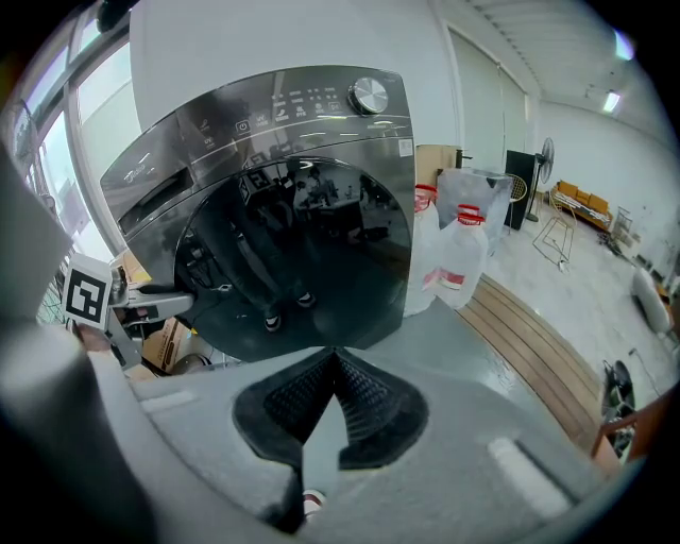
Q: Point [425, 188] — depth? [mm]
A: 513 mm
Q: Out of point [218, 282] and point [470, 174], which is closer in?
A: point [218, 282]
Q: Camera-to-point [441, 366] range? [mm]
A: 506 mm
Q: Camera distance of point [292, 181]? [mm]
A: 218 mm
Q: the camera and point [412, 334] more than 1500 mm apart?
A: no
Q: Checking: how far is point [211, 200] from my camera right now? [mm]
A: 188 mm
